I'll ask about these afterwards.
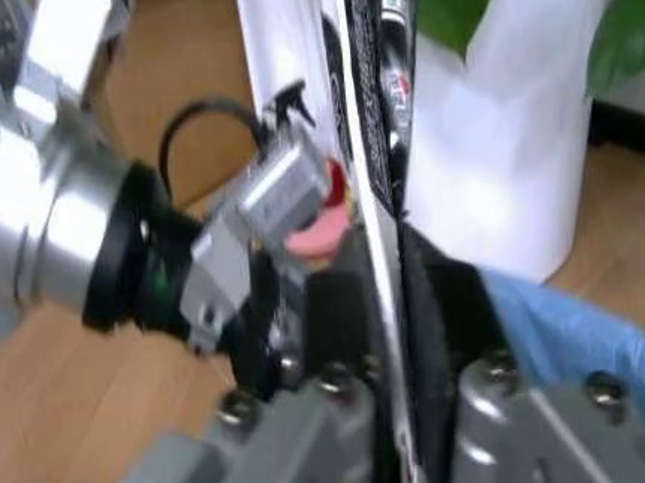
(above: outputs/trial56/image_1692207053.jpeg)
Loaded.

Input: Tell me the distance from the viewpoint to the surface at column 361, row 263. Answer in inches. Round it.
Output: 5 inches.
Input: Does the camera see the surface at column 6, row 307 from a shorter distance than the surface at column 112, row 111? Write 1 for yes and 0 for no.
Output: 1
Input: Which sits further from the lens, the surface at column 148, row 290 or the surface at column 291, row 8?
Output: The surface at column 291, row 8.
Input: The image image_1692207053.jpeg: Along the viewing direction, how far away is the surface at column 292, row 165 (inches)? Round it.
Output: 9 inches.
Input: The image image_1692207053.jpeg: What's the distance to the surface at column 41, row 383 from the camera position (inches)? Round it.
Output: 33 inches.
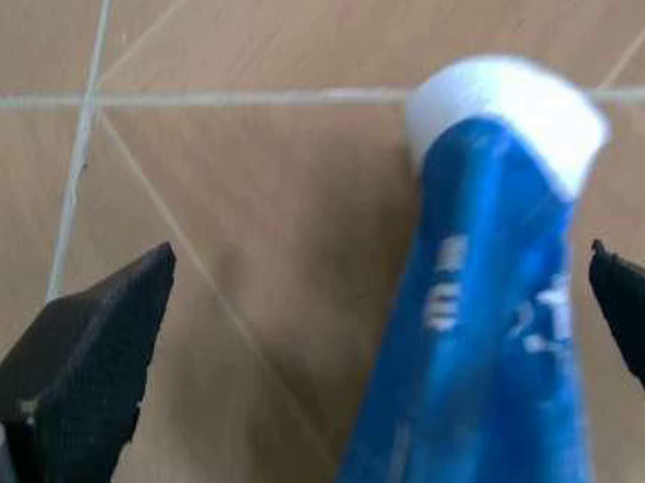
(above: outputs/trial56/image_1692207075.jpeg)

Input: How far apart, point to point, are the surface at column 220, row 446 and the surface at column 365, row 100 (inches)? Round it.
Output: 4 inches.
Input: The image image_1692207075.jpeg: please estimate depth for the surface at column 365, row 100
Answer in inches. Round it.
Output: 7 inches.
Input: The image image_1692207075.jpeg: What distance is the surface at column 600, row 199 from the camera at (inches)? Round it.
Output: 6 inches.
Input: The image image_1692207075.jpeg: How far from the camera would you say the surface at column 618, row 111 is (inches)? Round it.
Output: 7 inches.
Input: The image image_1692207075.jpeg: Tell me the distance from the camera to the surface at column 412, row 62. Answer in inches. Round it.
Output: 7 inches.
